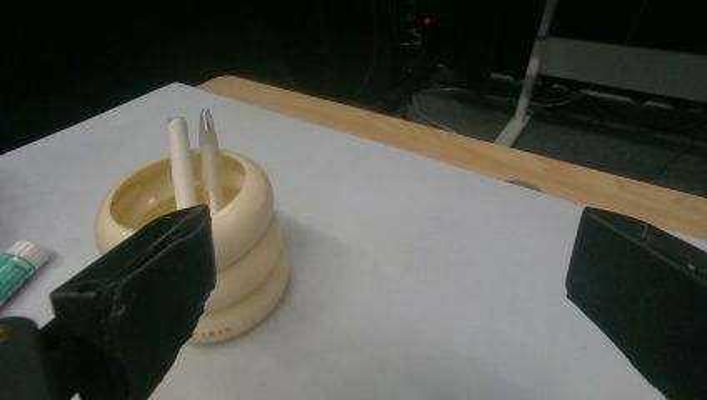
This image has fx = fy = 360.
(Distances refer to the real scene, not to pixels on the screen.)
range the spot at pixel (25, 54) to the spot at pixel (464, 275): 776 mm
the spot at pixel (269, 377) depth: 225 mm
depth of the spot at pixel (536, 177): 398 mm
